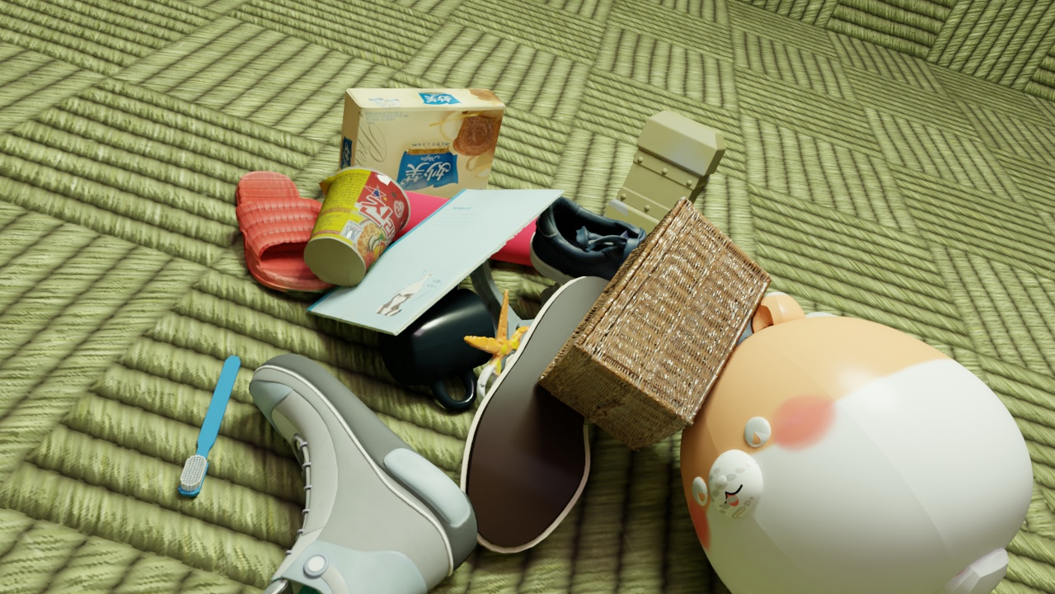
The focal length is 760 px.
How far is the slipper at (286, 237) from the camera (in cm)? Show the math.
Edge pixels: (273, 172), (290, 291)
Physical size across the view ≈ 14.3 cm
Size in pixels = √((290 − 273)² + (291 − 172)²) = 120 px
Distance = focal length × physical size / size in pixels = 760 × 14.3 / 120 = 90.6 cm
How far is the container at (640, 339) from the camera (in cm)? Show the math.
Edge pixels: (732, 240), (597, 426)
Physical size across the view ≈ 20.4 cm
Size in pixels = √((732 − 597)² + (426 − 240)²) = 230 px
Distance = focal length × physical size / size in pixels = 760 × 20.4 / 230 = 67.4 cm
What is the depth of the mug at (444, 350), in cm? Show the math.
Edge pixels: (455, 288), (455, 412)
Physical size across the view ≈ 12.8 cm
Size in pixels = 412 − 288 = 124 px
Distance = focal length × physical size / size in pixels = 760 × 12.8 / 124 = 78.5 cm
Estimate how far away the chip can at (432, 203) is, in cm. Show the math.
Edge pixels: (409, 214), (529, 243)
Physical size across the view ≈ 15.8 cm
Size in pixels = √((529 − 409)² + (243 − 214)²) = 123 px
Distance = focal length × physical size / size in pixels = 760 × 15.8 / 123 = 97.6 cm
